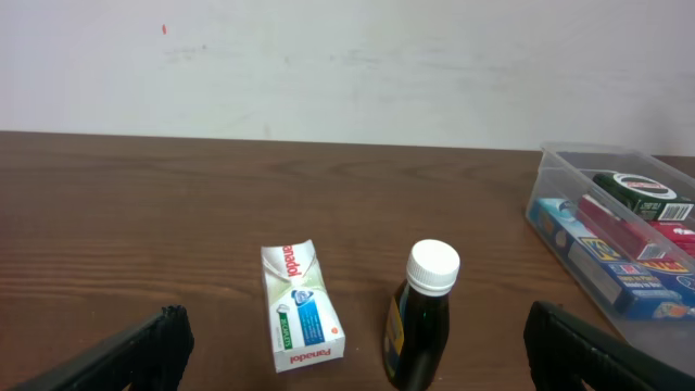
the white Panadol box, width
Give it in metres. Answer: 0.047
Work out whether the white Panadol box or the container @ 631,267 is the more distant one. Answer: container
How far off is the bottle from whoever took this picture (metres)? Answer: 0.220
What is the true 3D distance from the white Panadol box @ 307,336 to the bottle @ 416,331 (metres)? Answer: 0.078
